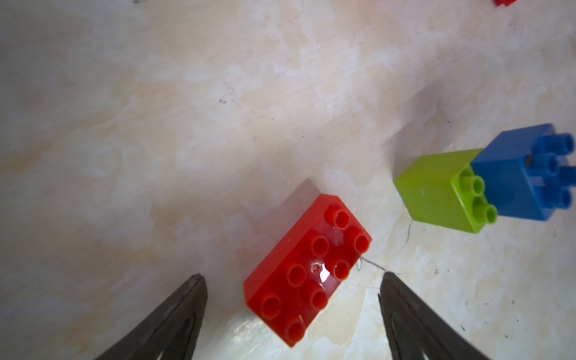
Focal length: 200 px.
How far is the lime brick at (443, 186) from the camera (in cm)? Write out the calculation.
Physical size: about 4.3 cm
Edge pixels: (436, 154), (452, 228)
Apparent size = sqrt((452 - 436)^2 + (228 - 154)^2) = 76 px
Distance from the camera = focal length * physical size / apparent size = 200 * 4.3 / 76 = 11.3 cm
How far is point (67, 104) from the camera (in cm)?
8.7
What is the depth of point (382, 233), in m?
0.133
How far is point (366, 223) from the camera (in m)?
0.130
